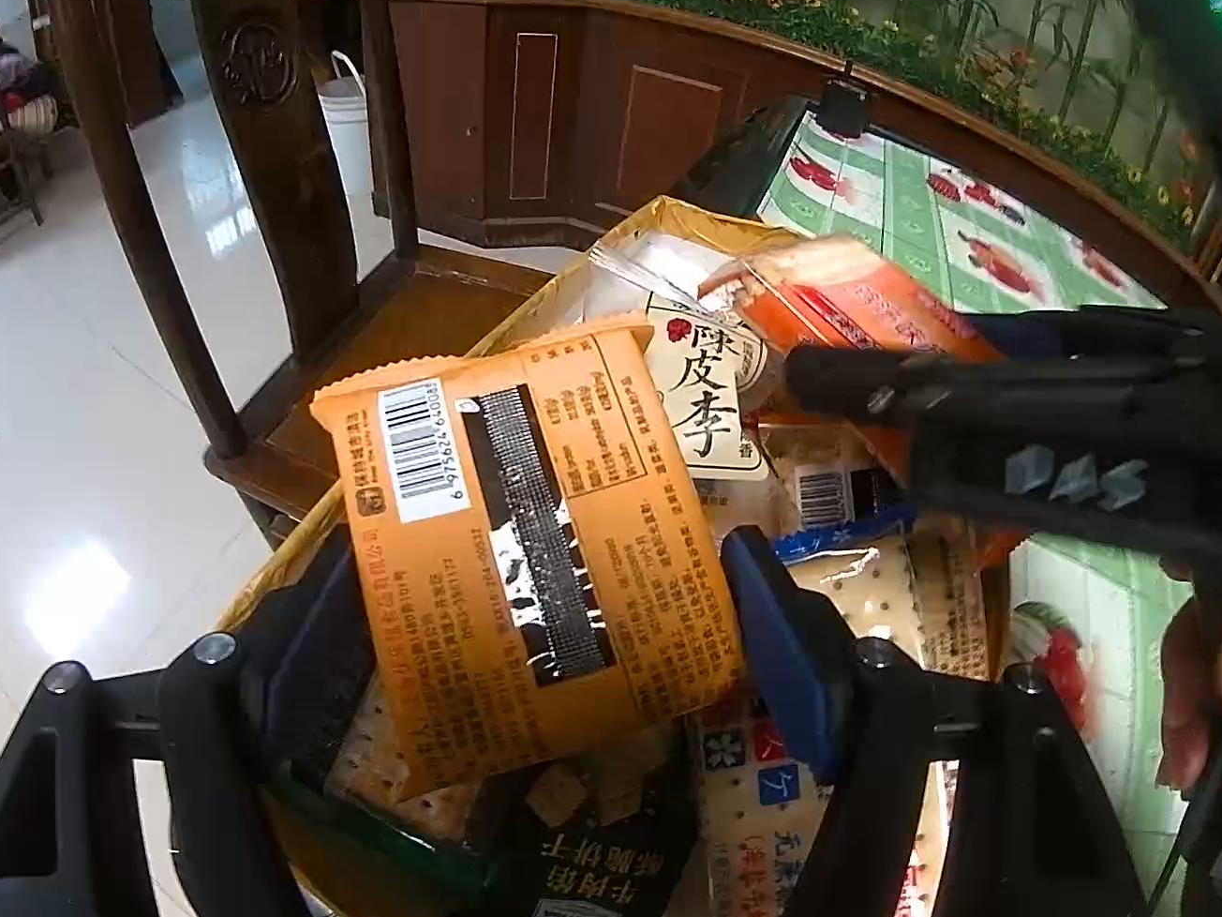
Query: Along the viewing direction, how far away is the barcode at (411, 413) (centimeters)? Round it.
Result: Roughly 12 centimeters.
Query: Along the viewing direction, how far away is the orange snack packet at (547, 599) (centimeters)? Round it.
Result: Roughly 10 centimeters.
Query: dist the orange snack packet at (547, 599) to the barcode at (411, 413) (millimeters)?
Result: About 47 millimeters apart.
